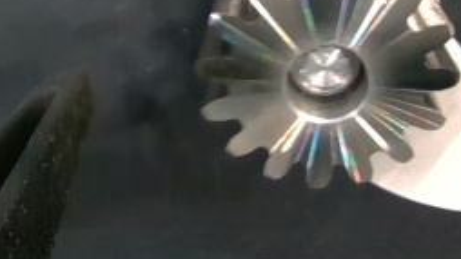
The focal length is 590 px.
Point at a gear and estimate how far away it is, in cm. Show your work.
Location: (325, 64)
Opposite edges: (210, 25), (433, 96)
Apparent span = √((433 − 210)² + (96 − 25)²) = 234 px
True span ≈ 4.4 cm
Depth = focal length × true span ÷ apparent span = 590 × 4.4 ÷ 234 = 11.1 cm
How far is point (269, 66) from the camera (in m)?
0.111
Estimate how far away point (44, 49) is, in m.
0.158
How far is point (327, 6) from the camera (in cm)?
10.5
